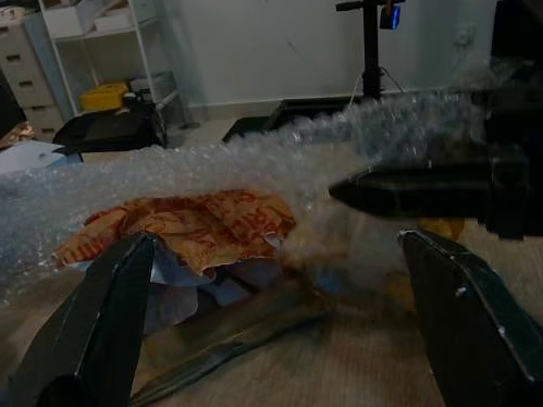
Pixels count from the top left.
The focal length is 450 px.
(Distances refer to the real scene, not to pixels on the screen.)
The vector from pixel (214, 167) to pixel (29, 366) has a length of 22.4 cm.
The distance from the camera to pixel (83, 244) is 24.9 cm.
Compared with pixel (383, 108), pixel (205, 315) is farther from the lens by 5.0 cm.
